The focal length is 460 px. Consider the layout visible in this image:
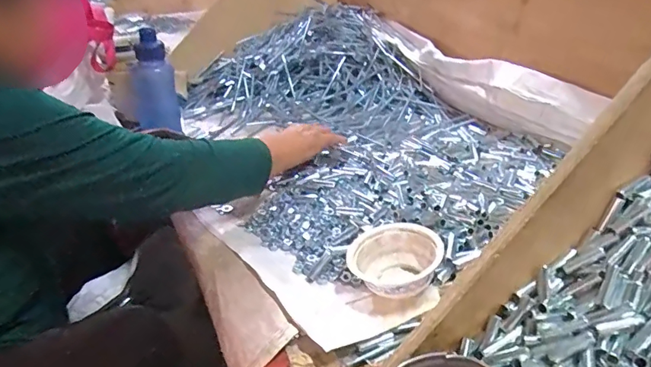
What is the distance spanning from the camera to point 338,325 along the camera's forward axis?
0.513m

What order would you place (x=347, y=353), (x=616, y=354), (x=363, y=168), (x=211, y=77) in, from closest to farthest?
(x=616, y=354), (x=347, y=353), (x=363, y=168), (x=211, y=77)

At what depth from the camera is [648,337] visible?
0.401 meters

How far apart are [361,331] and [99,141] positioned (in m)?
0.370

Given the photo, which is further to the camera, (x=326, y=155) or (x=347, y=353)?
(x=326, y=155)

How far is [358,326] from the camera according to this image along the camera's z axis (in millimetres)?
514

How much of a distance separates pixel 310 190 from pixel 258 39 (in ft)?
1.940

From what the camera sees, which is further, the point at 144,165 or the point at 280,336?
the point at 144,165

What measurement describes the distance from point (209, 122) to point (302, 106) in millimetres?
220

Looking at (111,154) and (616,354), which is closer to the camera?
(616,354)

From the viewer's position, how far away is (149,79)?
2.905 ft

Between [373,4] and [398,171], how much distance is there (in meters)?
0.597

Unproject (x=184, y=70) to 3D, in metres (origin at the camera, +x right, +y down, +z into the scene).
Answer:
(-0.340, -0.273, 1.102)

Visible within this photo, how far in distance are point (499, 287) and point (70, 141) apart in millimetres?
480

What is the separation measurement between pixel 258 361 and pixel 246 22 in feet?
2.988

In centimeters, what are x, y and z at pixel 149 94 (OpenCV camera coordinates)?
(-34.9, -17.6, 90.2)

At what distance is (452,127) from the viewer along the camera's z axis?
94.4cm

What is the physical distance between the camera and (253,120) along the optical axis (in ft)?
3.369

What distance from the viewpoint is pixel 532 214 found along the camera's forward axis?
1.414 ft

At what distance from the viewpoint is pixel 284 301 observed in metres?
0.542

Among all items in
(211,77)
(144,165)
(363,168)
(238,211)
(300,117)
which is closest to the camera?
(144,165)

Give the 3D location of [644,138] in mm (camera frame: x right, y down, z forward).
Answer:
(327, -47, 468)

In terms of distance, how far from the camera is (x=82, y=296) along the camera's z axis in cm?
82.6
